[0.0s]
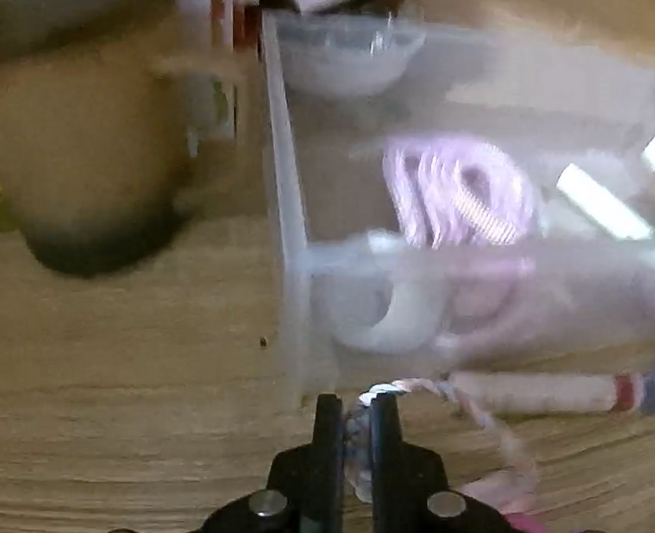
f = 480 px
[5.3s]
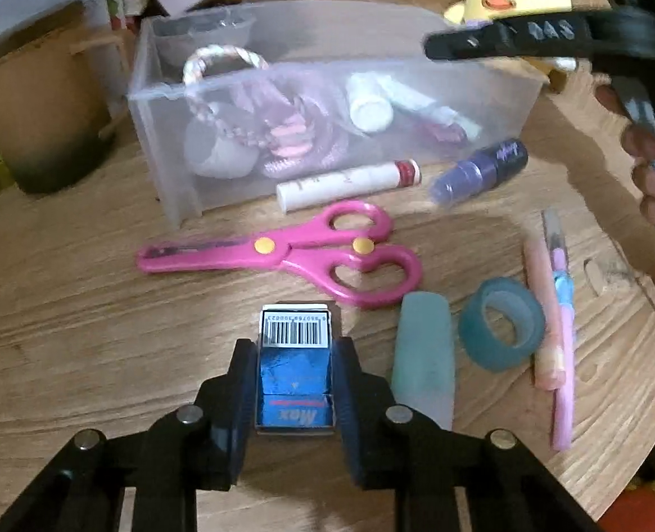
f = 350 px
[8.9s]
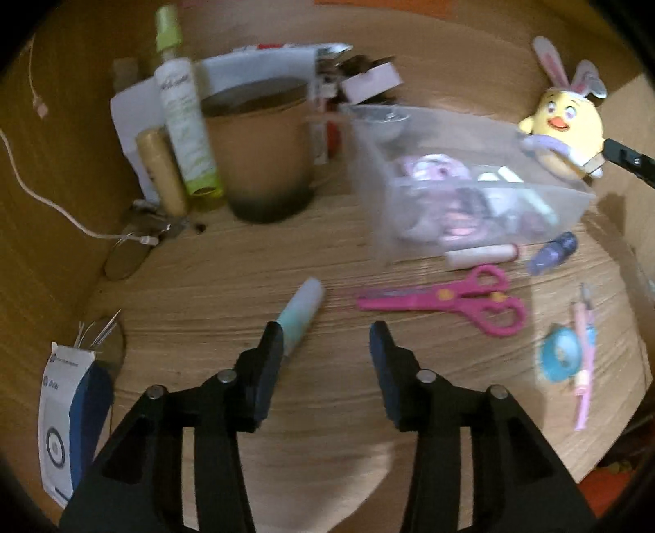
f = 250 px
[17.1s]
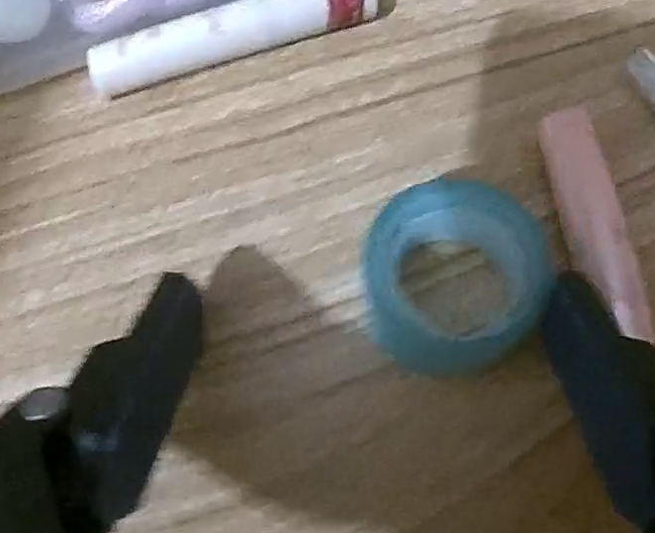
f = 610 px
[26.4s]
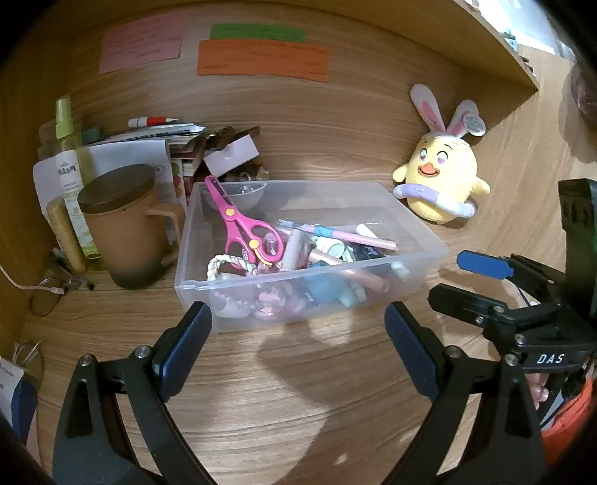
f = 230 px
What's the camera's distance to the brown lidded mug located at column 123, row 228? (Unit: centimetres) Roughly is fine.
16

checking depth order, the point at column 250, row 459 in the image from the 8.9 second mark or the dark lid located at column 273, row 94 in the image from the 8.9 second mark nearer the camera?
point at column 250, row 459 in the image from the 8.9 second mark

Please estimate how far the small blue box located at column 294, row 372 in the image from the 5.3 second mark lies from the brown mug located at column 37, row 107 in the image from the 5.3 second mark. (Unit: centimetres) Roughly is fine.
20

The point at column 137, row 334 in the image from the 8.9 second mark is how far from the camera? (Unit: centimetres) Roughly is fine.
15

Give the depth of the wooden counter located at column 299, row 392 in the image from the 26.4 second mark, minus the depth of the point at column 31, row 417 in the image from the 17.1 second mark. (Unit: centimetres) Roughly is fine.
8

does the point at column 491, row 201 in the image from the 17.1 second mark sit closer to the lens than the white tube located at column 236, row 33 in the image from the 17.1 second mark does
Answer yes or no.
Yes.

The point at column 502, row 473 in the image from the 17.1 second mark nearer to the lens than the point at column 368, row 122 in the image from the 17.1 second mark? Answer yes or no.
Yes.

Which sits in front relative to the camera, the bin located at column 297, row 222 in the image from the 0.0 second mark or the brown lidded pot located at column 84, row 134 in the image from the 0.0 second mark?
bin

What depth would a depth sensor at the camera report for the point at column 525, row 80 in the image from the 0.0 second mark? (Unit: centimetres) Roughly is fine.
25

